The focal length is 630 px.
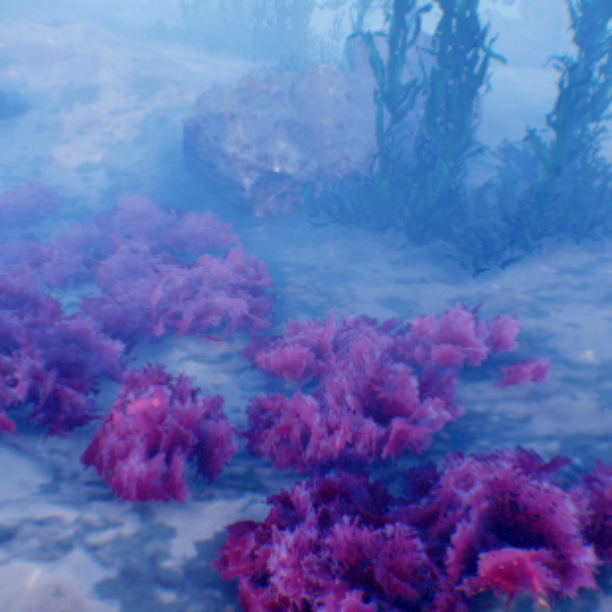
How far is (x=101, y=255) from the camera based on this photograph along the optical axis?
406 inches

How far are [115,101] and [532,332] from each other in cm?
1284

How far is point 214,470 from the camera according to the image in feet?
14.6

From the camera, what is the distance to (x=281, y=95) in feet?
42.7

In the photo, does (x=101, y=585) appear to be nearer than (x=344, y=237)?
Yes

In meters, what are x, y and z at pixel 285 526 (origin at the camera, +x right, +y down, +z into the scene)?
(-0.11, 1.18, 3.54)

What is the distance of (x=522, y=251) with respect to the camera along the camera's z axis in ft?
32.1

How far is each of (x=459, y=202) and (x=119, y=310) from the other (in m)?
5.56

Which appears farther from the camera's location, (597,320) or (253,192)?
(253,192)

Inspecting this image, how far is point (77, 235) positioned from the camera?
11.5 meters

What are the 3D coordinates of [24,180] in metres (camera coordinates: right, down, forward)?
(-6.30, -2.86, 14.04)

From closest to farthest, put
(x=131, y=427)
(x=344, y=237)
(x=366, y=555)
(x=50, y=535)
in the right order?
(x=366, y=555) → (x=50, y=535) → (x=131, y=427) → (x=344, y=237)

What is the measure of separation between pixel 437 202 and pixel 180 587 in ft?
25.4

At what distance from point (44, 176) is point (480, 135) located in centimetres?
988

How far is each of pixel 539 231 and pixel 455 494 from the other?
21.8 ft

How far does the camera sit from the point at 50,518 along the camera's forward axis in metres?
3.77

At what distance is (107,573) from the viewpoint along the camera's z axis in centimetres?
347

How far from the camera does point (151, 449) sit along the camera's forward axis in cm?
412

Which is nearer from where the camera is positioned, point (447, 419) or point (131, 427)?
point (131, 427)

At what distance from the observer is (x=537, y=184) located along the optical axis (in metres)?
8.80

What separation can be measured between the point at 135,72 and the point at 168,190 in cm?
595

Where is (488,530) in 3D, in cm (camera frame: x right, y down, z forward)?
(99, 119, 351)

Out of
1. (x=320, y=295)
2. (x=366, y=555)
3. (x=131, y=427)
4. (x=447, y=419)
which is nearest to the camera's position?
(x=366, y=555)
